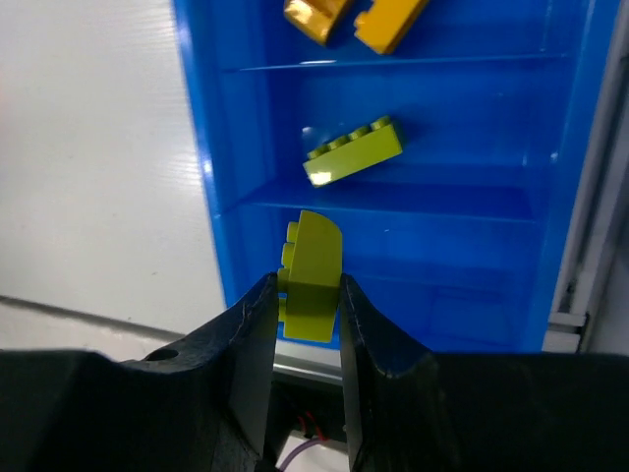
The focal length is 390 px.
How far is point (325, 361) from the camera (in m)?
0.379
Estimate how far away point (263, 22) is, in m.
0.261
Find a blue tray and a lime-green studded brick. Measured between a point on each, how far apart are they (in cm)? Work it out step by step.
Blue tray: at (453, 226), depth ≈ 28.1 cm
Lime-green studded brick: at (371, 145), depth ≈ 24.3 cm
Gap in the image plane ≈ 8.2 cm
Depth gap = 28.1 - 24.3 = 3.8 cm
Distance = √(gap in the image plane² + depth gap²) = √(8.2² + 3.8²) = 9.0 cm
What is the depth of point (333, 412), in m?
0.392
